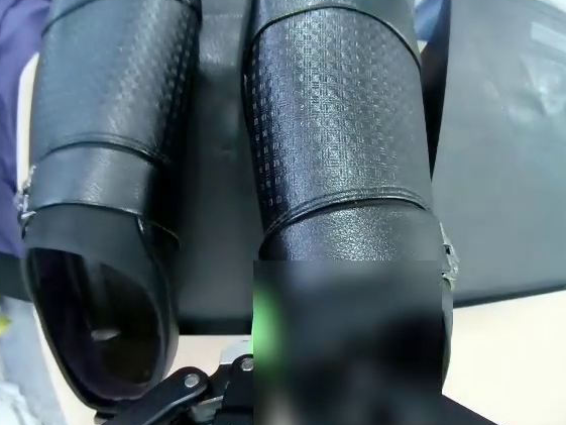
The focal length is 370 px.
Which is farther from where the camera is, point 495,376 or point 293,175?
point 495,376

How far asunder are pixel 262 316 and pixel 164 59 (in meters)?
0.119

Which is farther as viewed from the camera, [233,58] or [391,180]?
[233,58]

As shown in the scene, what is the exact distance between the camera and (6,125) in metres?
0.436

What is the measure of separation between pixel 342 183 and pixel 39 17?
0.497 metres

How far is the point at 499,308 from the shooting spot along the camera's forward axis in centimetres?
35.3

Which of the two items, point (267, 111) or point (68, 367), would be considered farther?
point (68, 367)

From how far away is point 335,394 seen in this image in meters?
0.084

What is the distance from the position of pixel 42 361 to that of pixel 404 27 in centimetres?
163.8

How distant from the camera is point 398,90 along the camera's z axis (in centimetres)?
12.6

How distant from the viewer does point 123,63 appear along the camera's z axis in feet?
0.465

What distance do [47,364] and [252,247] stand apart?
0.875ft

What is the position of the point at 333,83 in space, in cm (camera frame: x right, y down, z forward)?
(1.8, -4.5, 12.1)

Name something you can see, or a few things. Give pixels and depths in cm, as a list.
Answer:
- black leather slip-on shoe (336, 130): 11.8 cm
- low black tray stand (216, 221): 21.5 cm

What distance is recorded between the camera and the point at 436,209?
238 mm

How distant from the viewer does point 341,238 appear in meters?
0.108

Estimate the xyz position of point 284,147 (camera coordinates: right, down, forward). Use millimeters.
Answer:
(0, -22, 124)

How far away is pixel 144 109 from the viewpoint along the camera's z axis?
0.143 m
